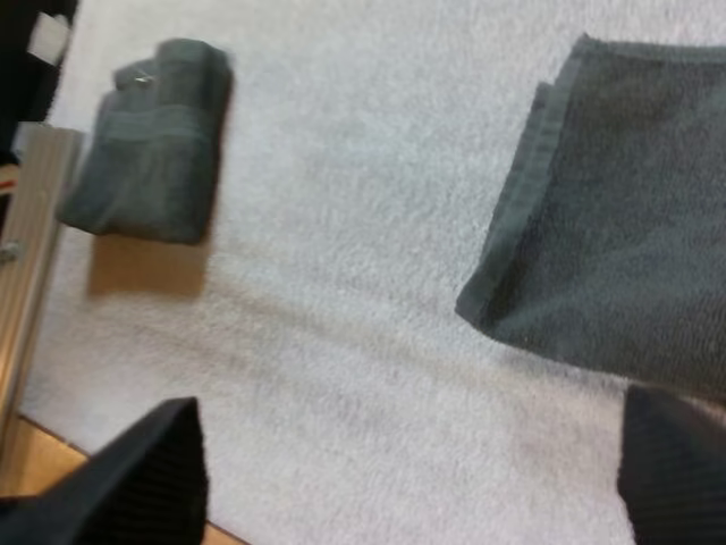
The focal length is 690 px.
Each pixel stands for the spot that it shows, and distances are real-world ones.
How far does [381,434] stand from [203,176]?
23.4cm

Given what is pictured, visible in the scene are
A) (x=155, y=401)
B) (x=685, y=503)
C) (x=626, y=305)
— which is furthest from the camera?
(x=155, y=401)

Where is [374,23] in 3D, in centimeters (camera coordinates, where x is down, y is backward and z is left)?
(-17.0, -45.4, -0.2)

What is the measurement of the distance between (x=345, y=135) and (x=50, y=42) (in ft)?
3.037

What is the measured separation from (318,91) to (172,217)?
5.41 inches

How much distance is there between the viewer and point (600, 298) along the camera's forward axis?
0.324 metres

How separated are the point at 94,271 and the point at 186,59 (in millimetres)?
203

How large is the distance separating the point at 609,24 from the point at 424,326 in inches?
7.36

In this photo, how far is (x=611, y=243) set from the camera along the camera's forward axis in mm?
334

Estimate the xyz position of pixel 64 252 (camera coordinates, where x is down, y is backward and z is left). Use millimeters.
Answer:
(-27, -623, 275)

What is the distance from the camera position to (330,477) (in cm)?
41.4

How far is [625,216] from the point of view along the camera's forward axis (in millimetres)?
336

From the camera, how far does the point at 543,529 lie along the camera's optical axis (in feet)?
1.105

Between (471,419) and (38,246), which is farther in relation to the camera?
(38,246)

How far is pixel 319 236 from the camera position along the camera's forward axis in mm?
452

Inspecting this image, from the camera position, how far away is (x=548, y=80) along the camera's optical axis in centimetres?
37.6

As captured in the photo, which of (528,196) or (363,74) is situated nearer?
(528,196)

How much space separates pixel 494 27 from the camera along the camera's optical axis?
0.401 metres

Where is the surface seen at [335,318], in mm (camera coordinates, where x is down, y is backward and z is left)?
(22, -432, 23)

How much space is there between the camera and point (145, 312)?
21.32 inches

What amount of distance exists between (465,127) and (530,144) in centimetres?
4.8

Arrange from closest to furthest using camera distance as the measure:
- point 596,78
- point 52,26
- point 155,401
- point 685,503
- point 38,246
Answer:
point 685,503
point 596,78
point 155,401
point 38,246
point 52,26

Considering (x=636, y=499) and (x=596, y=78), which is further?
(x=596, y=78)
